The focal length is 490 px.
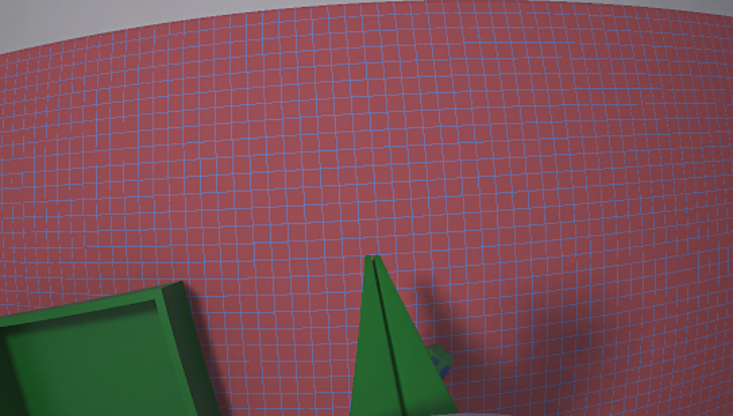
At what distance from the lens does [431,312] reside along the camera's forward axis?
0.790ft

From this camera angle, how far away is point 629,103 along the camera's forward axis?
246 mm

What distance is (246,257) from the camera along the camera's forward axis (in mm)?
238

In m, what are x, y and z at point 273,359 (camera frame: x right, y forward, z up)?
(-0.046, 0.238, -0.078)

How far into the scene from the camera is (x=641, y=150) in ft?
0.808

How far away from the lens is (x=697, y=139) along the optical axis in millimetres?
248

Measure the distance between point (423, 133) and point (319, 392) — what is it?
0.466ft

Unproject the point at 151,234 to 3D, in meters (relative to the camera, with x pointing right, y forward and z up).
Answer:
(-0.111, 0.236, -0.015)

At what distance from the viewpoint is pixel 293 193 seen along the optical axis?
239 millimetres

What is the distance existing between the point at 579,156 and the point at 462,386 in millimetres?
136

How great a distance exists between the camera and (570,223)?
24.4 cm

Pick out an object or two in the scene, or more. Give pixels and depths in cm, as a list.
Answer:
- tray (101,397): 23.1 cm

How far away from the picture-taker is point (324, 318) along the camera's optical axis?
0.239 meters
